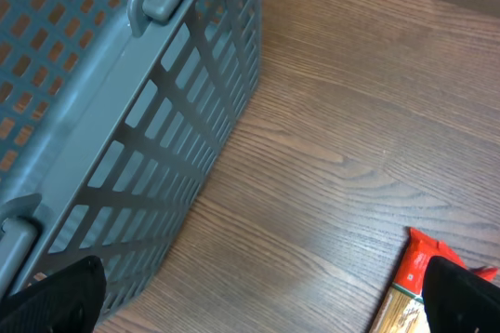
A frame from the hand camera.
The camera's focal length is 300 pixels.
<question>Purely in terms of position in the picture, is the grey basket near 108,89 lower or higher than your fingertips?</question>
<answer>higher</answer>
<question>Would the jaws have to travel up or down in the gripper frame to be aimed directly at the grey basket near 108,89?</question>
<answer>up</answer>
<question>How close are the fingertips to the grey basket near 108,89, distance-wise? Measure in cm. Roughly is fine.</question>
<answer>11</answer>
